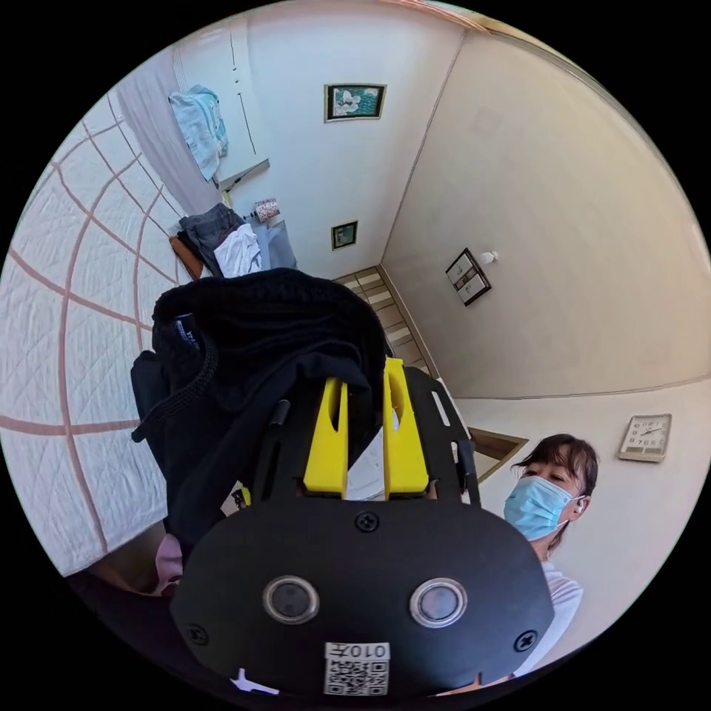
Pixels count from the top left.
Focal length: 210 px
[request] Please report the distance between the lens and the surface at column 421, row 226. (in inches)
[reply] 111 inches.
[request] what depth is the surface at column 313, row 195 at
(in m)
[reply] 2.29 metres.
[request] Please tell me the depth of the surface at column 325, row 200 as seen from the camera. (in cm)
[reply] 247 centimetres.
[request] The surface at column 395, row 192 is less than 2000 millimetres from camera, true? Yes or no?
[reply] No.
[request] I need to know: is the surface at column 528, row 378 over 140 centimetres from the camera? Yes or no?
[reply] Yes.
